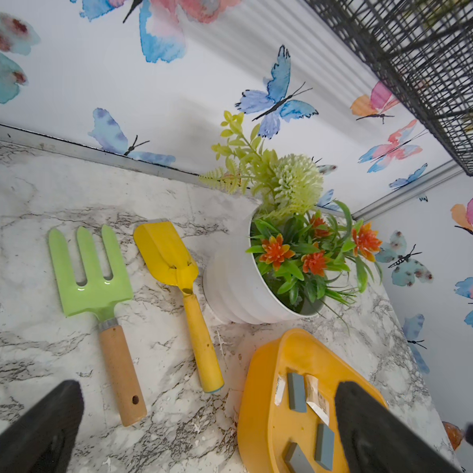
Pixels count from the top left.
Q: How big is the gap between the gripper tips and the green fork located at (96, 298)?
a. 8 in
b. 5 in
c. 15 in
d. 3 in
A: a. 8 in
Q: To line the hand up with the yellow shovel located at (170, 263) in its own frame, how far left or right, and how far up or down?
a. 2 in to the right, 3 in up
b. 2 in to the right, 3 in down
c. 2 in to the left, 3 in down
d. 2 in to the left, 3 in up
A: c. 2 in to the left, 3 in down
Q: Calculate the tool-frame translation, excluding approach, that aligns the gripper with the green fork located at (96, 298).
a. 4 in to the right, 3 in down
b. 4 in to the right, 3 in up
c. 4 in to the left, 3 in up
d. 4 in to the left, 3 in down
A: d. 4 in to the left, 3 in down
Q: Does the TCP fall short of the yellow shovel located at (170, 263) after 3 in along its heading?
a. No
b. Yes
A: b. Yes
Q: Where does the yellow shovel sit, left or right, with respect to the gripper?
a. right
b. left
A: b. left
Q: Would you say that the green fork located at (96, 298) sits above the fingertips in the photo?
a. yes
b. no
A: a. yes
